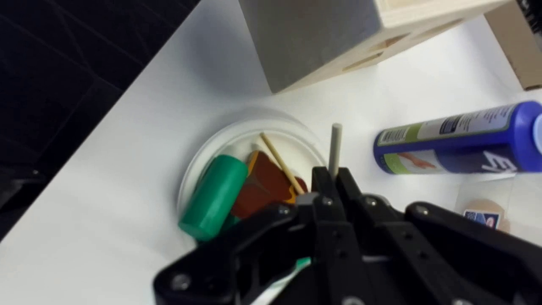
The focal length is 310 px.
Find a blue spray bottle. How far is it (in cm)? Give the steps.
Position in the image: (457, 142)
Opposite edges: (457, 115), (458, 173)
Size in pixels = sqrt((458 - 457)^2 + (173 - 115)^2) = 58 px
Physical size ≈ 4.9 cm
Distance from the camera = focal length * physical size / size in pixels = 310 * 4.9 / 58 = 26.2 cm
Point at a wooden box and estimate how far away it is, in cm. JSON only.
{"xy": [313, 38], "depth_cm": 21.5}
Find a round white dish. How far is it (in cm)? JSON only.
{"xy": [244, 131], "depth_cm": 27.6}
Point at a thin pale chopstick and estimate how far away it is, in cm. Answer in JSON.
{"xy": [335, 146], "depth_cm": 17.8}
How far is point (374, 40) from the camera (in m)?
0.19
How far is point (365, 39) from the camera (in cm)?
17.7
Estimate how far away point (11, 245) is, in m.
0.21
